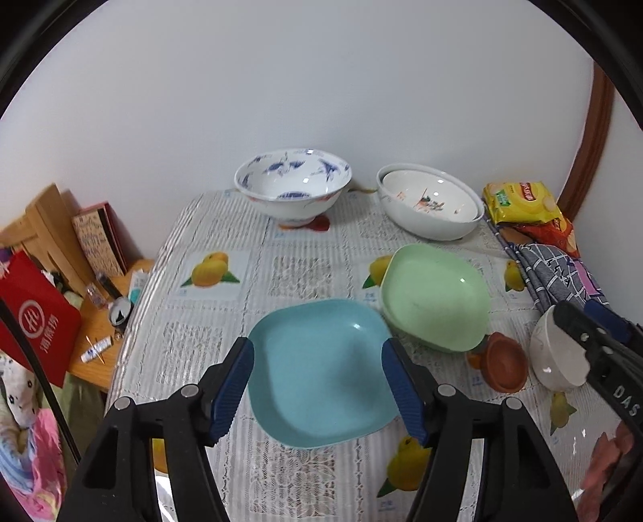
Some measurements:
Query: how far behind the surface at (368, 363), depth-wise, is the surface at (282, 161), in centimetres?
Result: Approx. 17.7 centimeters
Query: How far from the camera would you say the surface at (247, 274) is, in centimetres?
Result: Approx. 31.8 centimeters
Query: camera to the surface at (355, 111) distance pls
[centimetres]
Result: Approx. 35.8 centimeters
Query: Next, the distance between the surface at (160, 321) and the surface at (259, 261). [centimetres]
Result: Approx. 15.8 centimeters
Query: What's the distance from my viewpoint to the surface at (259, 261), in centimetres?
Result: Approx. 33.3 centimeters
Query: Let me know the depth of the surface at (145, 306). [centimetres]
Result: Approx. 27.8 centimeters
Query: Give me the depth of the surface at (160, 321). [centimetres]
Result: Approx. 26.6 centimeters
